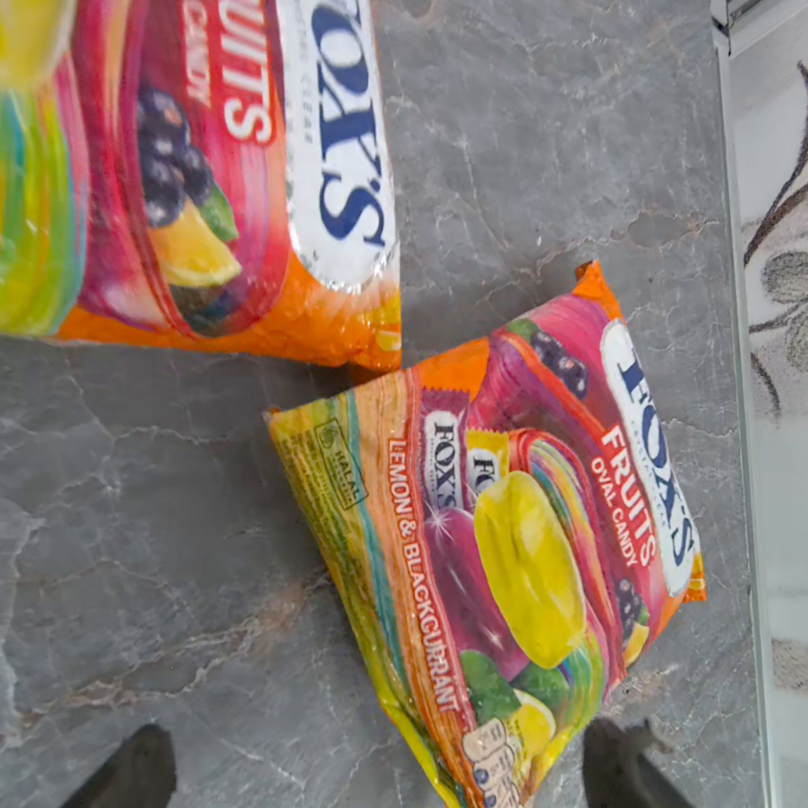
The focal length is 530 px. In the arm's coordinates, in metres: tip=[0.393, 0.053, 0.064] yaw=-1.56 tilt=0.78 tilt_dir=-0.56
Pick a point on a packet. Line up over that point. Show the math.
Packet: at (486, 482)
Where the gripper would land: (269, 687)
Offset right in the picture ≈ 0.056 m
Offset up in the picture ≈ 0.052 m
Picture right, in the arm's axes = (cos(yaw), sin(yaw)) = (cos(-1.56), sin(-1.56)) = (0.011, -1.000)
Picture up, in the arm's axes = (-sin(yaw), cos(yaw)) = (1.000, 0.011)
Move = offset right × picture right + offset up × picture up = 0.056 × (0.011, -1.000) + 0.052 × (1.000, 0.011) = (0.053, -0.055) m
Goal = tip + move = (0.393, 0.053) + (0.053, -0.055) = (0.446, -0.002) m
Distance to move = √(0.053² + (-0.055)²) = 0.076 m
Already lined up (within 0.02 m)? 0.076 ≥ 0.02, so no
